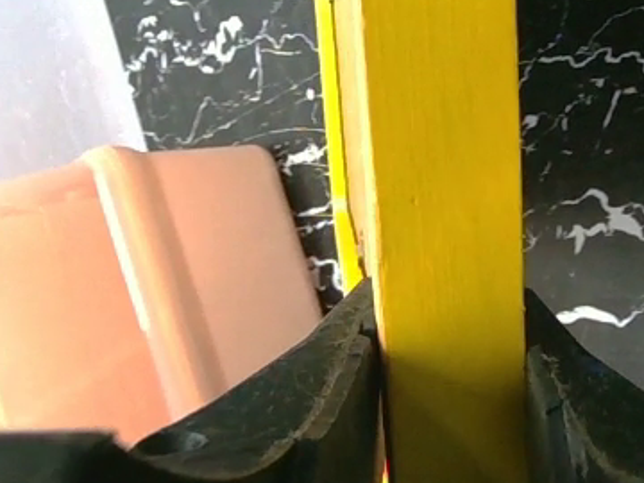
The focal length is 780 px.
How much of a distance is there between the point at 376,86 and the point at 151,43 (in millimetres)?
572

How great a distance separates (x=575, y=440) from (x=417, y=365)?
0.04 metres

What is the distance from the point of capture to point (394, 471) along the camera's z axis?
0.11m

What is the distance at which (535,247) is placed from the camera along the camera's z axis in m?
0.36

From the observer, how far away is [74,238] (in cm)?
44.0

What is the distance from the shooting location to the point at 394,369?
0.11 metres

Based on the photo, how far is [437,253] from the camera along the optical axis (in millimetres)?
103

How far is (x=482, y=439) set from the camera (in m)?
0.11

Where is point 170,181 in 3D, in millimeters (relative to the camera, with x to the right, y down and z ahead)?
(-85, -35, 470)

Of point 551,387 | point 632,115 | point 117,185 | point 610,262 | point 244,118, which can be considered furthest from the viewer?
point 244,118

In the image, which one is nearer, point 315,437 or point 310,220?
point 315,437

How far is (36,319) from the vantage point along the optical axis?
1.399 ft

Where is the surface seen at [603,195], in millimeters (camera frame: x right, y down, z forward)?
(121, -19, 319)

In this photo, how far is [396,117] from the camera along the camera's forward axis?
0.10 meters

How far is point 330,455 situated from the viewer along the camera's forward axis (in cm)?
7.9

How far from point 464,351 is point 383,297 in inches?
0.54

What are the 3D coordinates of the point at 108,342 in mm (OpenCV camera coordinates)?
(-110, 53, 440)

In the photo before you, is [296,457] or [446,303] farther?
[446,303]

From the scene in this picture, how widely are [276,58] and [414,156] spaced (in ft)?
1.36

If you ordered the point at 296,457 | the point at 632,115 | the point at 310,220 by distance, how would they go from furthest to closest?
the point at 310,220, the point at 632,115, the point at 296,457

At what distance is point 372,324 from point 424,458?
0.02 m

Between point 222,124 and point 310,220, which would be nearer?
point 310,220

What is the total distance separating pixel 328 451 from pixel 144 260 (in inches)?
15.02
